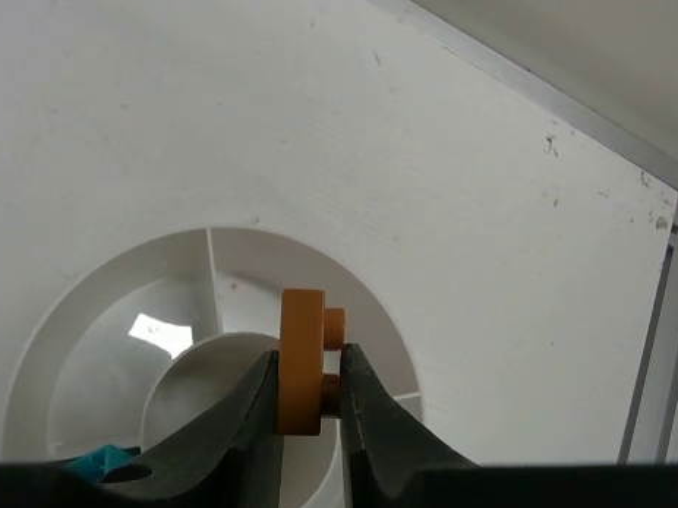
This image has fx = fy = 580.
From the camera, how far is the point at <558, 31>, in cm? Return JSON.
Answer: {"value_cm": 39.3}
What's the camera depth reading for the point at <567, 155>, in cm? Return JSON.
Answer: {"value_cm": 40.1}
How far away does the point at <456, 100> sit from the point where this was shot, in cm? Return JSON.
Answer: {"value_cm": 38.2}
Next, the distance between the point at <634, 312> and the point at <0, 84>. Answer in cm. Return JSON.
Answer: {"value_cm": 40.3}
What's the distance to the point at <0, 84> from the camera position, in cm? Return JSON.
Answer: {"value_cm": 29.7}
